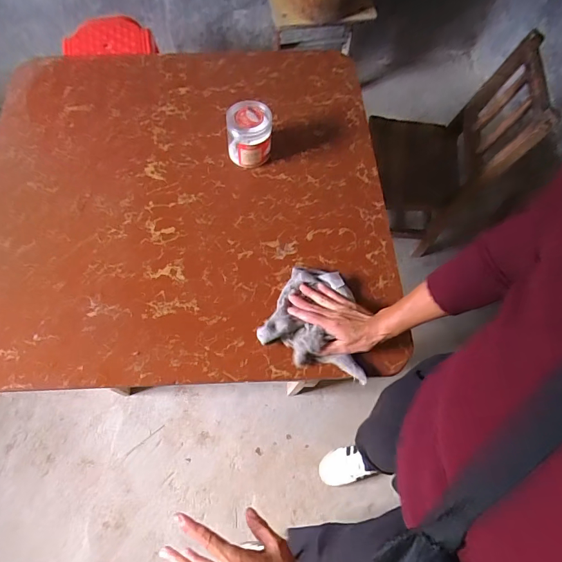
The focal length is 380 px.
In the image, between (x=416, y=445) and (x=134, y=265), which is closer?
(x=416, y=445)

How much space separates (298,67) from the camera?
0.911 meters

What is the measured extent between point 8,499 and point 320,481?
91.1 cm

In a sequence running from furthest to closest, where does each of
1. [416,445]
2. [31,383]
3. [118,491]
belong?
[118,491] > [31,383] > [416,445]

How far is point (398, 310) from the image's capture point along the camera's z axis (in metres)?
0.565

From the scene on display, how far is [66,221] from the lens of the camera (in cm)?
71.6

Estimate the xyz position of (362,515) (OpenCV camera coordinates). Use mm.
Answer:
(231, 676, 1052)

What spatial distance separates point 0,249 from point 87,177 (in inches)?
8.47

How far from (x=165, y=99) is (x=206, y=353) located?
58.4 centimetres

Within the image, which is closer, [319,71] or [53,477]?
[319,71]

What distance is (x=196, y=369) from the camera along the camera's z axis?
0.599 meters

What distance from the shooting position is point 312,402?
1183mm

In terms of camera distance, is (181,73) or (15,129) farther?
(181,73)

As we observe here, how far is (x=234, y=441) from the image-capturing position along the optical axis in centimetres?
111.0

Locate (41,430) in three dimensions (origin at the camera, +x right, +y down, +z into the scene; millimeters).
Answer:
(-748, 468, 1092)

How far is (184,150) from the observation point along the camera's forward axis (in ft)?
2.657

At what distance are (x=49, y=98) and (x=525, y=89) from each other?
1.149 m

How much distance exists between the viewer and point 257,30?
1.507m

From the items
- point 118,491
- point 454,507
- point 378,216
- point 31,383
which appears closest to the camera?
point 454,507

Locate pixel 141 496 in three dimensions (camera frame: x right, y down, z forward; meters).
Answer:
(-0.403, 0.622, 1.017)

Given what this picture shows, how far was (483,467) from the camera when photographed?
0.803 feet

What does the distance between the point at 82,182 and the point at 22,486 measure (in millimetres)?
910

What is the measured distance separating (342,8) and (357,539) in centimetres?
150.8
